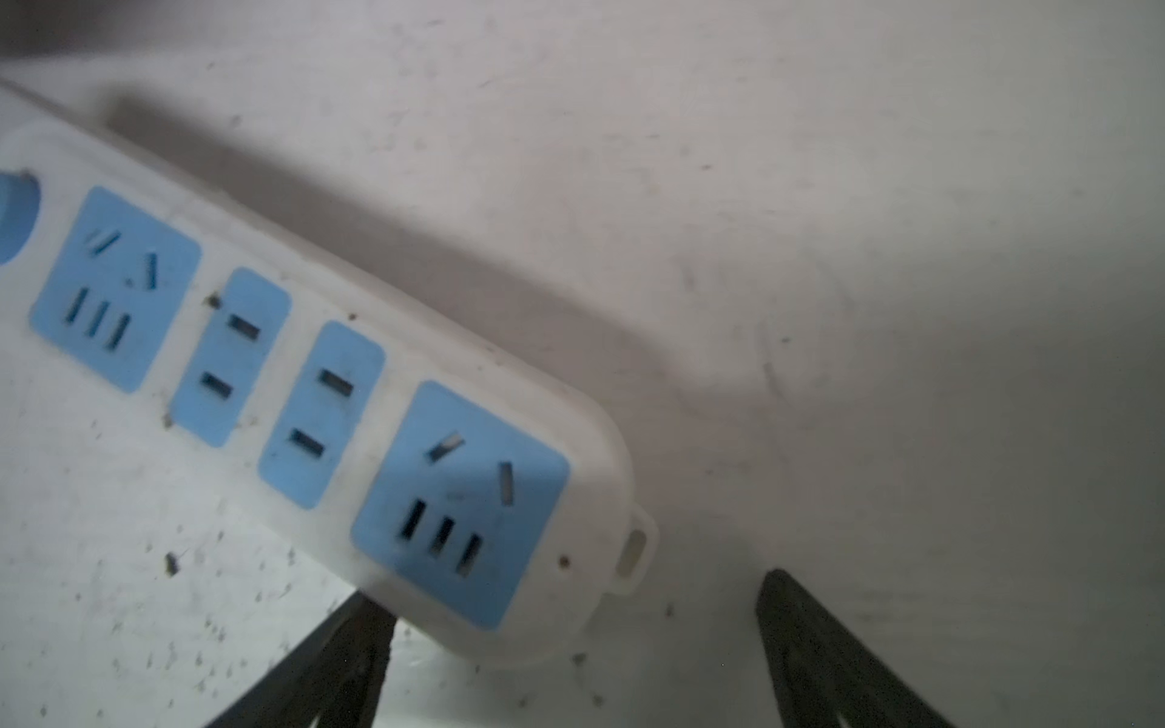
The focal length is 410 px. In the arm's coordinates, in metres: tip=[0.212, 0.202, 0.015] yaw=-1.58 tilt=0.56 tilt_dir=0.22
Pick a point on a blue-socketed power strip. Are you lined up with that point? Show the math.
Blue-socketed power strip: pixel (316, 390)
Spot straight below the gripper: (576, 591)
Offset right in the picture: about -0.049 m
Offset up in the picture: about 0.044 m
Picture right, in the arm's axes = (cos(yaw), sin(yaw)) = (cos(-1.58), sin(-1.58)) = (-0.009, -1.000)
Picture up, in the arm's axes = (-sin(yaw), cos(yaw)) = (1.000, -0.009)
Move = offset right * picture right + offset up * picture up = -0.049 * (-0.009, -1.000) + 0.044 * (1.000, -0.009) = (0.044, 0.049) m
New position = tip + move = (0.212, 0.202) + (0.044, 0.049) = (0.256, 0.251) m
Length of the move = sqrt(0.044^2 + 0.049^2) = 0.066 m
Lined up (within 0.02 m)? 0.066 >= 0.02, so no
